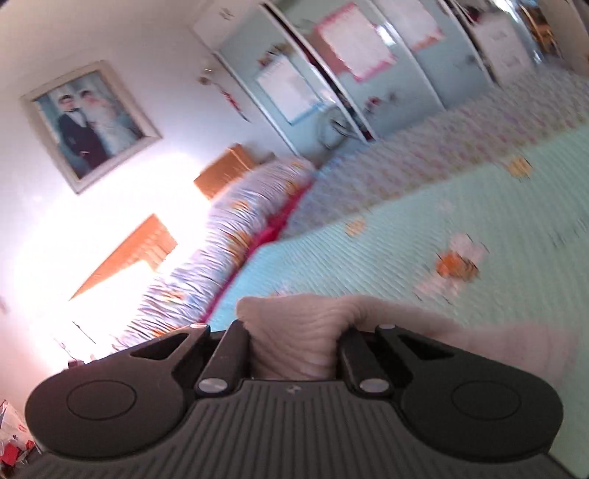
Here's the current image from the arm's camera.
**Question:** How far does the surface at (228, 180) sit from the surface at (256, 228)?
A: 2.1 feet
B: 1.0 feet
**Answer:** A

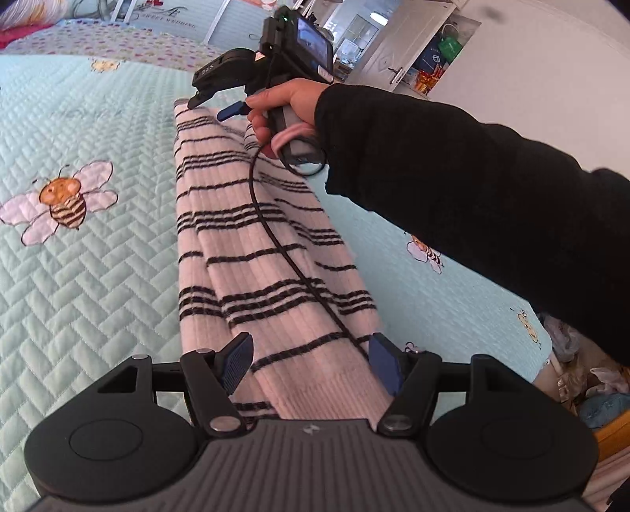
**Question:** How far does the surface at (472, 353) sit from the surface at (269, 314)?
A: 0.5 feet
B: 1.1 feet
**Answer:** B

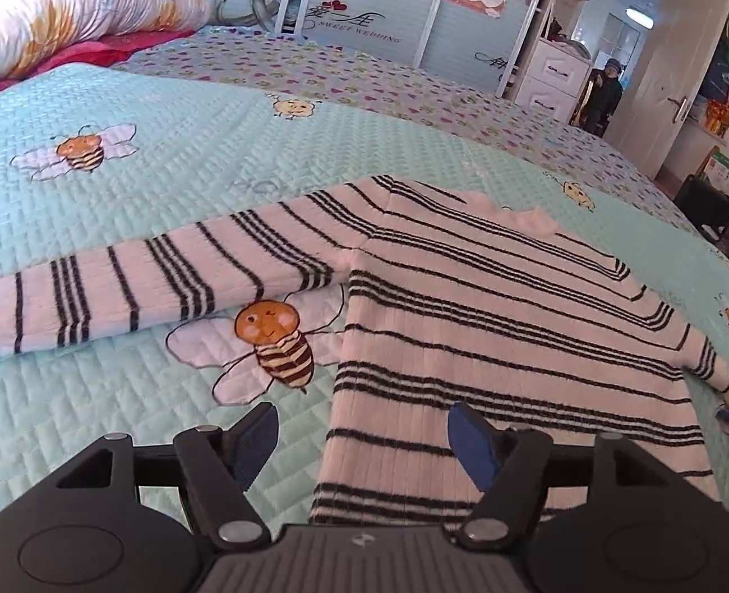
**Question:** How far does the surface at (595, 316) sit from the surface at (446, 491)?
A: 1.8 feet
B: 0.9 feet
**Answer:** B

